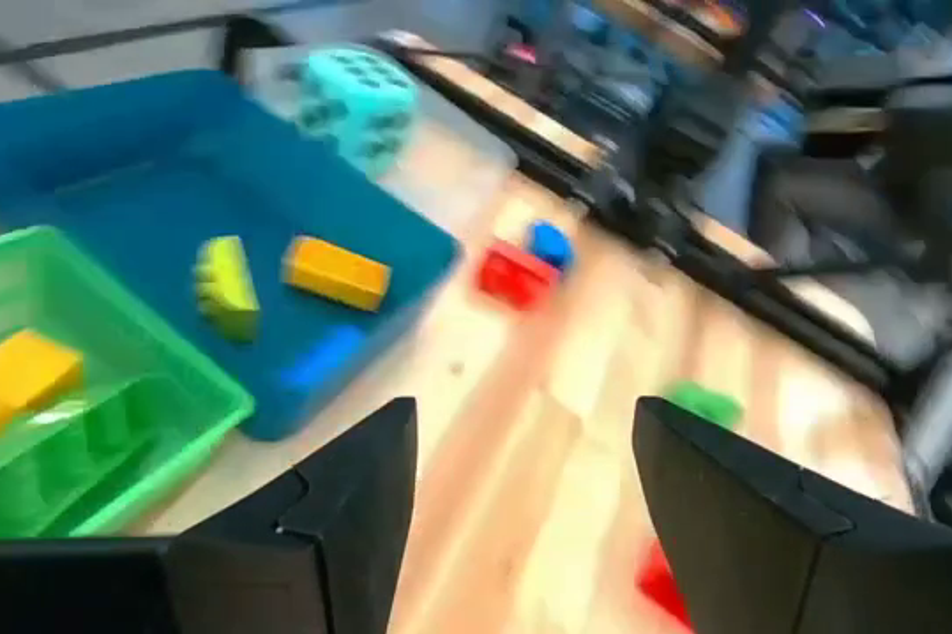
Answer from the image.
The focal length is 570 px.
**Question:** If the only one of the yellow brick @ (11, 378) and the orange brick @ (334, 271) left unmoved is the one nearest the lens, is the yellow brick @ (11, 378) left unmoved?
(a) no
(b) yes
**Answer:** (b)

**Question:** If the gripper must move toward the yellow brick @ (11, 378), should it shift right or left in the camera image?
(a) left
(b) right
**Answer:** (a)

**Question:** Which way does the yellow brick @ (11, 378) travel if it's shoved outward, away from the photo's middle, left or right?
(a) left
(b) right
**Answer:** (a)

**Question:** Of the left or right border of the picture, which does the yellow-green sit away from?
(a) left
(b) right
**Answer:** (b)

**Question:** To make the yellow brick @ (11, 378) as far from the camera as the orange brick @ (334, 271), which way would the yellow brick @ (11, 378) need to move, toward the camera or away from the camera?
(a) away from the camera
(b) toward the camera
**Answer:** (a)

**Question:** Treating the image as a 2D array with row 0 at the bottom, is the yellow brick @ (11, 378) in a higher-numbered row than the orange brick @ (334, 271)?
(a) no
(b) yes
**Answer:** (a)

